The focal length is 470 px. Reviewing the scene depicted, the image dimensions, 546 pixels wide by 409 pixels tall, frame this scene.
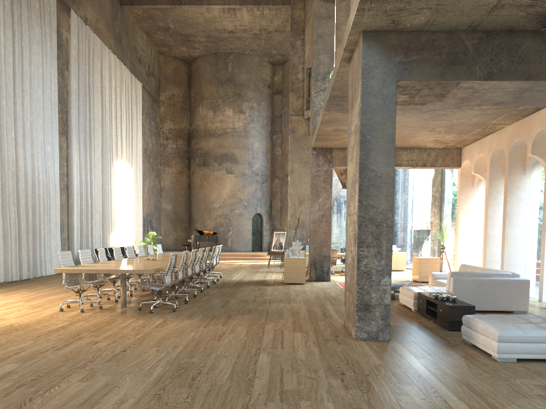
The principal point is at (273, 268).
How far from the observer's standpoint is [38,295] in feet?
33.0

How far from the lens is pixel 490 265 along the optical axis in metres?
11.7

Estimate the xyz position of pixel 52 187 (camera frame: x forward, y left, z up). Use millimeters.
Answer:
(14237, 6699, 2436)

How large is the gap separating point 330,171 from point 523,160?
4939 mm

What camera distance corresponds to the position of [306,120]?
66.3ft

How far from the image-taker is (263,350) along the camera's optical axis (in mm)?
5458

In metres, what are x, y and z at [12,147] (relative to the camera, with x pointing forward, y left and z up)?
(12.12, 6.74, 3.12)

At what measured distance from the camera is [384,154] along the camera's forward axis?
5.84 meters

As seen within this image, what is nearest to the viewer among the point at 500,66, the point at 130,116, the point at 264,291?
the point at 500,66

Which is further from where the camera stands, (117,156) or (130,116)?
(130,116)

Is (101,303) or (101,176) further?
(101,176)

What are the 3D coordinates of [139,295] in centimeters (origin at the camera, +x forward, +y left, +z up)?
(1022, 291, -60)

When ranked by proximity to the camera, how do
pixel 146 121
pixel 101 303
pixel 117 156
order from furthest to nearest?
pixel 146 121
pixel 117 156
pixel 101 303

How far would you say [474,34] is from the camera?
5.72 m

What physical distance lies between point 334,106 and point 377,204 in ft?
13.1

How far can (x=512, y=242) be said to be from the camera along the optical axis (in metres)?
10.7

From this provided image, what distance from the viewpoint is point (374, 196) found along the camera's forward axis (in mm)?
5883

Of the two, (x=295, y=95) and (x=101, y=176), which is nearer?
(x=101, y=176)

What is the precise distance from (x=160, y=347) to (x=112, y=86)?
16724 millimetres

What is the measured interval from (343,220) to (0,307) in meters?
21.0

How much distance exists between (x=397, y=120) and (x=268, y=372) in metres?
7.49

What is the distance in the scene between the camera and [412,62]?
5.76 metres

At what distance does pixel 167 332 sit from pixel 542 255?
7.92 meters
